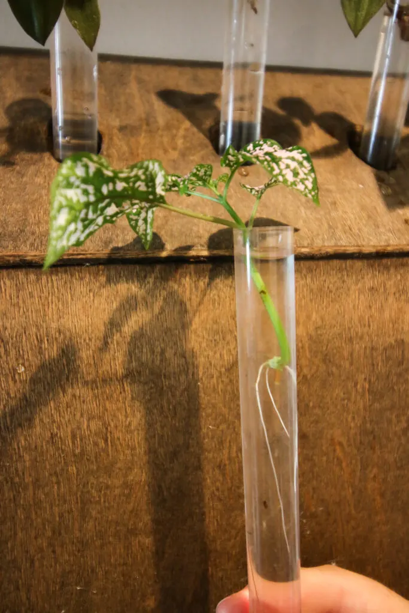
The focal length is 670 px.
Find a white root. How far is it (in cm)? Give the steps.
Pixel: (270, 451)
Edge pixels: (261, 364), (288, 552)
Size in pixels = sqrt((288 - 261)^2 + (552 - 364)^2) = 190 px
True size ≈ 6.8 cm
Distance = focal length * true size / size in pixels = 670 * 6.8 / 190 = 24.0 cm
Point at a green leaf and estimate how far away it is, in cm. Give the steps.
Pixel: (100, 200)
Edge pixels: (50, 221), (165, 173)
Size in pixels = sqrt((165 - 50)^2 + (221 - 173)^2) = 125 px
True size ≈ 3.6 cm
Distance = focal length * true size / size in pixels = 670 * 3.6 / 125 = 19.3 cm
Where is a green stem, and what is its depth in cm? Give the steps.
Pixel: (272, 315)
Edge pixels: (251, 258), (289, 362)
Size in pixels = sqrt((289 - 251)^2 + (362 - 258)^2) = 111 px
True size ≈ 3.9 cm
Distance = focal length * true size / size in pixels = 670 * 3.9 / 111 = 23.5 cm
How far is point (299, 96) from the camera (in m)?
0.349
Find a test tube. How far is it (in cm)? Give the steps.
Pixel: (73, 92)
Edge pixels: (62, 11), (76, 152)
Size in pixels = sqrt((76 - 62)^2 + (152 - 11)^2) = 142 px
True size ≈ 6.2 cm
Distance = focal length * true size / size in pixels = 670 * 6.2 / 142 = 29.3 cm
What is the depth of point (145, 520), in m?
0.272
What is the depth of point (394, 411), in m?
0.297
